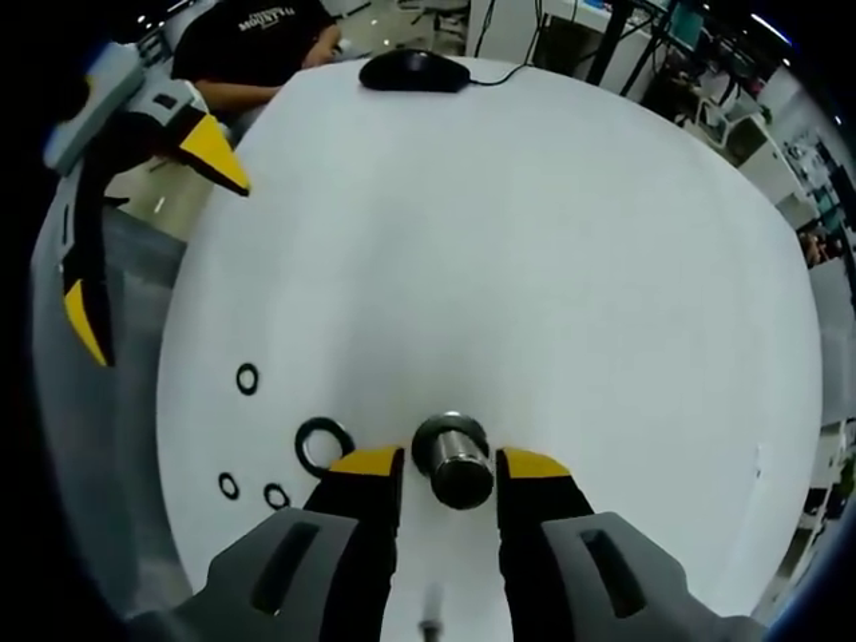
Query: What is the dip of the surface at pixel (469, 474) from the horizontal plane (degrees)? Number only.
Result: 2
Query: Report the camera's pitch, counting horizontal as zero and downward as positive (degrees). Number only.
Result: 76
